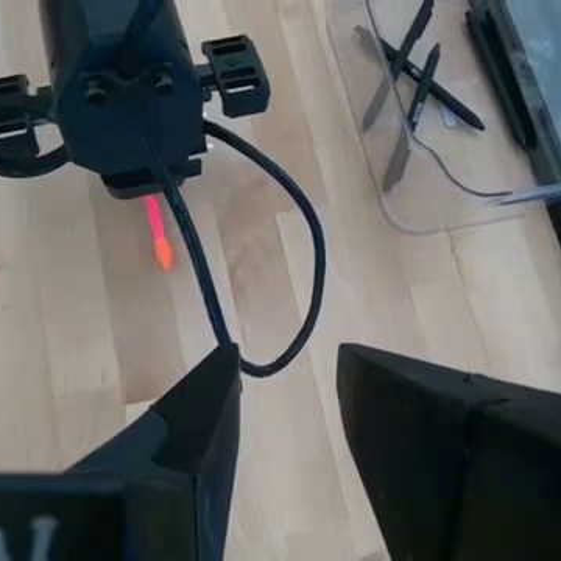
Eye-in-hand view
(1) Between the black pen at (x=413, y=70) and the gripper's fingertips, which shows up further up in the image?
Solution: The black pen at (x=413, y=70)
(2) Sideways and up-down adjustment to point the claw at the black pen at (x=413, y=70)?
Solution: 5.9 in right, 2.9 in up
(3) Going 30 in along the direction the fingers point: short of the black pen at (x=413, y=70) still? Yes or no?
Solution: No
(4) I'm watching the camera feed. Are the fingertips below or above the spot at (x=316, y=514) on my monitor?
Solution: Above
